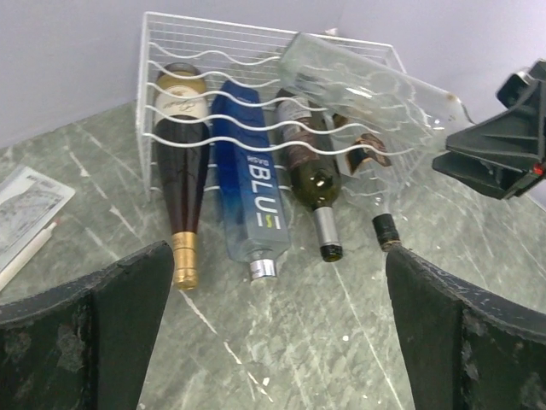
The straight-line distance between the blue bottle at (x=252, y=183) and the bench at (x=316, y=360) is 226 mm.
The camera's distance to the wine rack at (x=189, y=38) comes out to 509 mm.
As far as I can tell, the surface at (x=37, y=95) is 488 mm from the camera.
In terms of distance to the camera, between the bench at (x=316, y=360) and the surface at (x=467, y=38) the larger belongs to the surface at (x=467, y=38).
